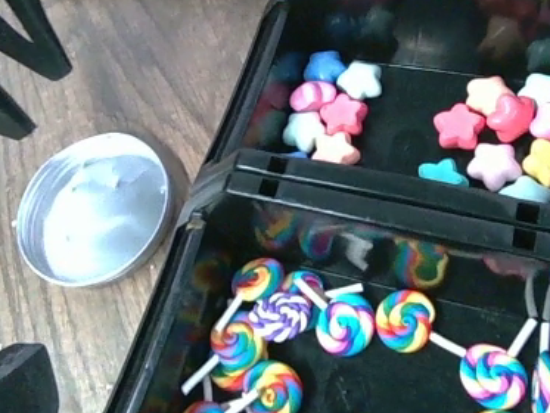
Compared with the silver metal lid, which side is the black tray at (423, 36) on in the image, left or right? right
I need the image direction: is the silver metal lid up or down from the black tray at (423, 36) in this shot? down
